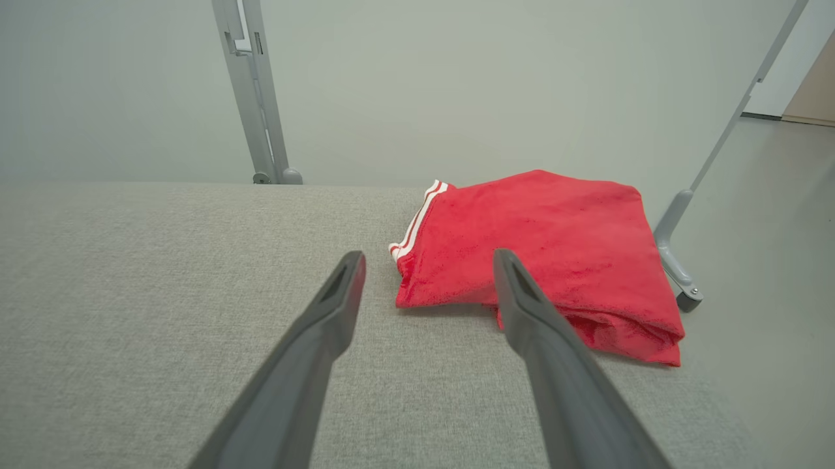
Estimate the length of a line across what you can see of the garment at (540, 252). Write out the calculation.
Actual size ≈ 20.3 cm
Edges: (410, 224), (666, 279)
Apparent size = √((666 − 410)² + (279 − 224)²) = 262 px
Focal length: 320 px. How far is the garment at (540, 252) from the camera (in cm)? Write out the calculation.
Distance from the camera = focal length × actual size / apparent size = 320 × 20.3 / 262 = 24.8 cm
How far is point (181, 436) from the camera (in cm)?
17.3
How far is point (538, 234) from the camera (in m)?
0.25
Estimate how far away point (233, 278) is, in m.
0.26
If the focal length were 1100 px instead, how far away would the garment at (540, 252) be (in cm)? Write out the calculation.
Distance from the camera = focal length × actual size / apparent size = 1100 × 20.3 / 262 = 85.2 cm
